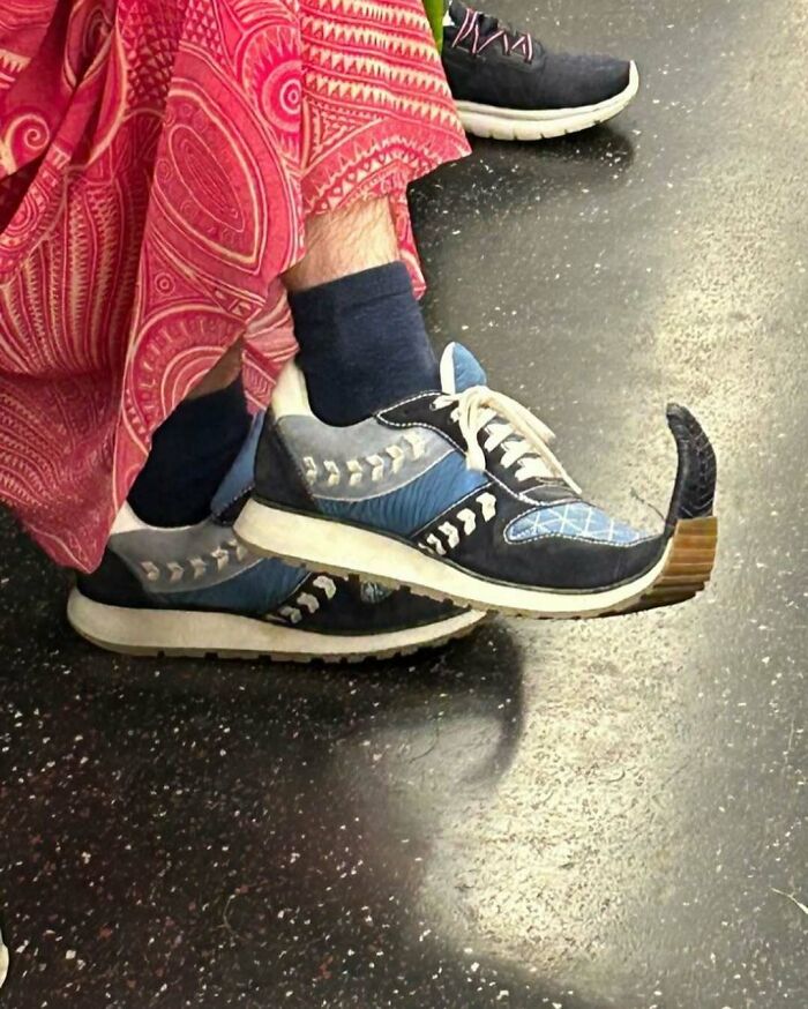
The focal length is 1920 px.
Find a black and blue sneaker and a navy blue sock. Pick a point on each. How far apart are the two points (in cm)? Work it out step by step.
Black and blue sneaker: pixel (470, 503), depth ~ 125.6 cm
Navy blue sock: pixel (363, 344), depth ~ 123.8 cm
Gap in the image plane ~ 12.4 cm
Depth gap = 125.6 - 123.8 = 1.8 cm
Straight-line distance = sqrt(gap in the image plane**2 + depth gap**2) = sqrt(12.4**2 + 1.8**2) = 12.5 cm
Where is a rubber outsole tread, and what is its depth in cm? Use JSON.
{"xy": [284, 655], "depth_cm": 137.1}
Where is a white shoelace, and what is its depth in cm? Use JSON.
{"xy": [505, 434], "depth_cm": 128.4}
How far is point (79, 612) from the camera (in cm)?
140.3
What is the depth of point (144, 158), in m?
1.162
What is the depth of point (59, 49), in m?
1.124
